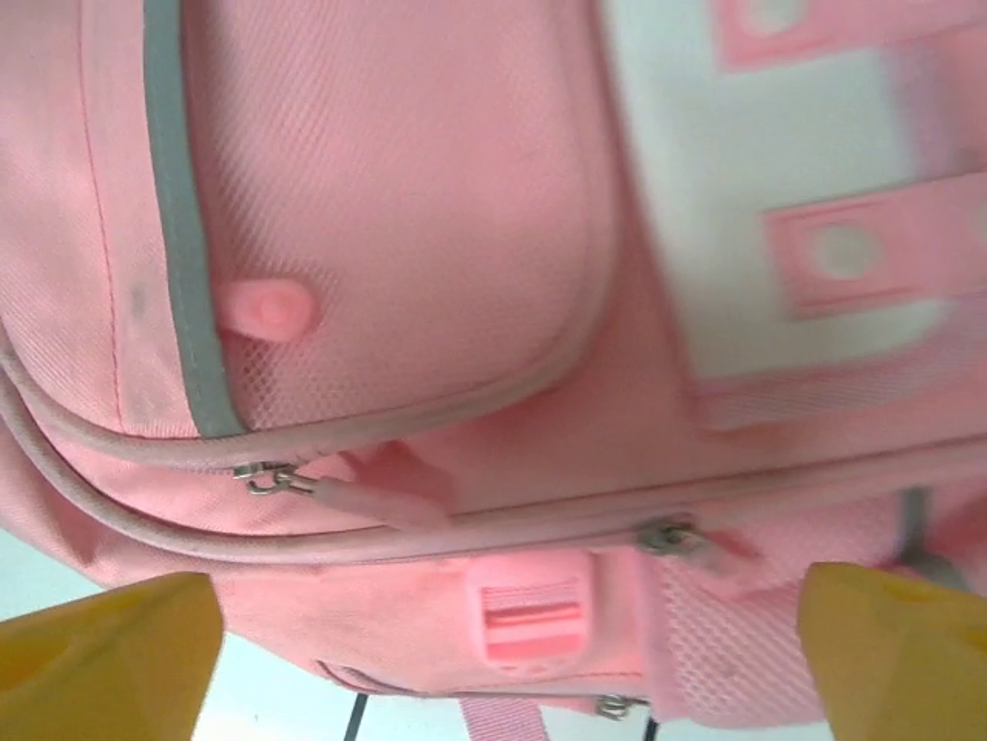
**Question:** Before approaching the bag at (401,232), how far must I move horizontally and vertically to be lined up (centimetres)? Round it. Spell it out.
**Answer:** left two centimetres and up four centimetres

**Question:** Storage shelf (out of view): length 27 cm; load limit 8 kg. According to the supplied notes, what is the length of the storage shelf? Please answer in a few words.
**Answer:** 27 cm

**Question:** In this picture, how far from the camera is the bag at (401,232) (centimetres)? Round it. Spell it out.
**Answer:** thirteen centimetres

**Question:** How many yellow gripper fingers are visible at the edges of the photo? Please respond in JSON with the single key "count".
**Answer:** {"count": 2}

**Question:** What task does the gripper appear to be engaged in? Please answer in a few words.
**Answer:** Approaching or handling a pink backpack

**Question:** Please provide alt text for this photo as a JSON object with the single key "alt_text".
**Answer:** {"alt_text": "Close-up view of a pink backpack with zippers, mesh pockets and grey trim, seen between two yellow gripper fingers."}

